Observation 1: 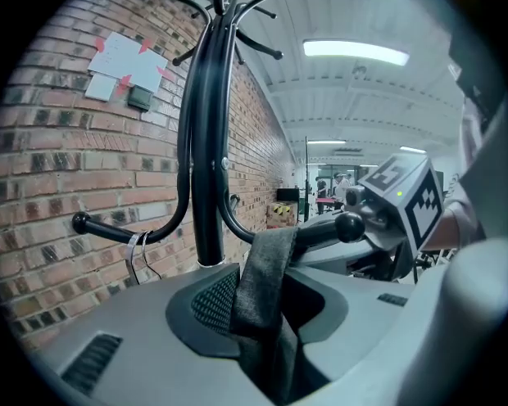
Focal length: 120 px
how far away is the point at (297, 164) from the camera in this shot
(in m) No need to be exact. 3.7
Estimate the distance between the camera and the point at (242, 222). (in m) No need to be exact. 1.1
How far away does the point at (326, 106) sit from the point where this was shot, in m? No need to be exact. 2.2
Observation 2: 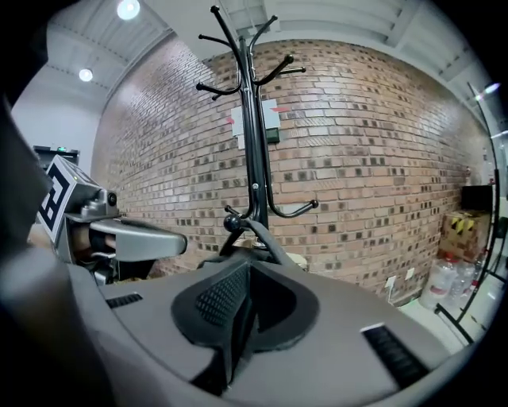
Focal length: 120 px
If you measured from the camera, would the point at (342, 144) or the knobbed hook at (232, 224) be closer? knobbed hook at (232, 224)
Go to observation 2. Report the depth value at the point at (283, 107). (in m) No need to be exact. 0.6
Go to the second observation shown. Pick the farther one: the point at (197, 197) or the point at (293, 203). point at (197, 197)
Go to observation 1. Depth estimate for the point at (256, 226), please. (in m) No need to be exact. 1.4
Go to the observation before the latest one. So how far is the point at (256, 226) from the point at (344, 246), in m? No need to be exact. 1.3
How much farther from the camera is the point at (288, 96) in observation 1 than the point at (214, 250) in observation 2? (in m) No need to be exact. 1.3
